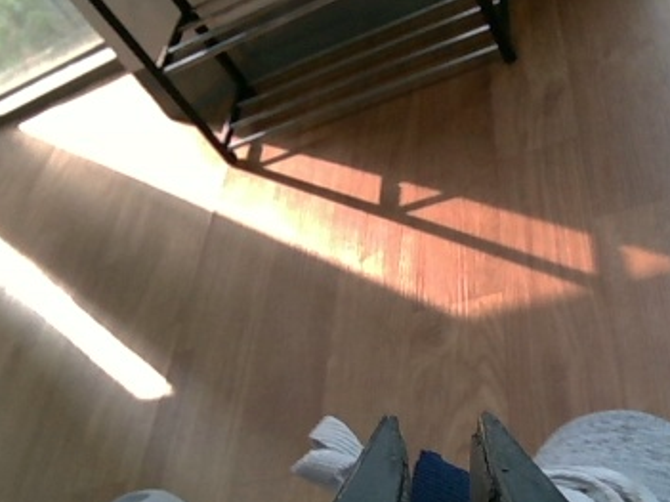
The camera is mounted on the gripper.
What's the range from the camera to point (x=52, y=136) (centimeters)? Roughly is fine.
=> 176 cm.
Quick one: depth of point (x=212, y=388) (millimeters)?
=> 929 mm.
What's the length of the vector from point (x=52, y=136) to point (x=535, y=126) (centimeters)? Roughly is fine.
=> 124 cm.
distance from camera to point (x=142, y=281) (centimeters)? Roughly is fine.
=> 117 cm.
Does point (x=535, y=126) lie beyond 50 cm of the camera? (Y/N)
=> Y.
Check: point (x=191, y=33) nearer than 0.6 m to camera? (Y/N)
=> N.
